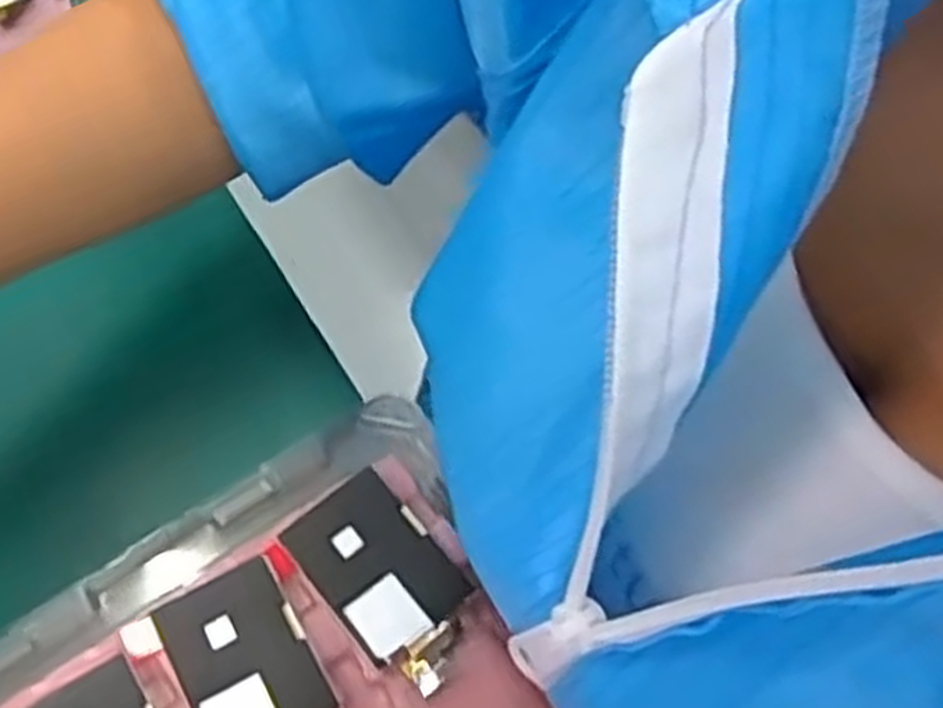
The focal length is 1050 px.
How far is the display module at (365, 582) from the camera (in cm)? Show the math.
Opposite edges: (298, 517), (440, 685)
True size ≈ 6.1 cm
Size in pixels = √((440 - 298)² + (685 - 517)²) = 220 px
Distance = focal length · true size / size in pixels = 1050 · 6.1 / 220 = 29.1 cm
